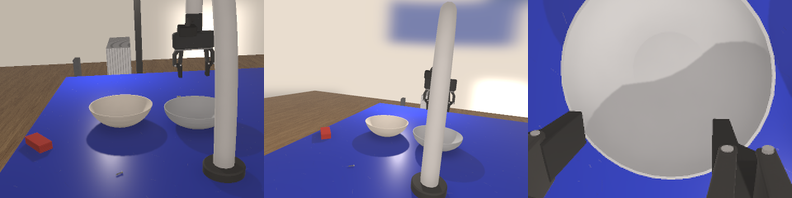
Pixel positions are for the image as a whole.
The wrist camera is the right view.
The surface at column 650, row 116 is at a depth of 0.283 m.
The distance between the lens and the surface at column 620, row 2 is 0.238 m.
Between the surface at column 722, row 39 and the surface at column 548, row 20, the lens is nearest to the surface at column 722, row 39.
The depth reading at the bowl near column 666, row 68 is 0.268 m.
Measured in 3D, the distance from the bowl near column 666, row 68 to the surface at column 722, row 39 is 0.063 m.
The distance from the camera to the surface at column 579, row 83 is 0.258 m.
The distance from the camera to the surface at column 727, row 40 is 0.240 m.
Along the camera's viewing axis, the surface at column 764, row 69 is 0.216 m out.
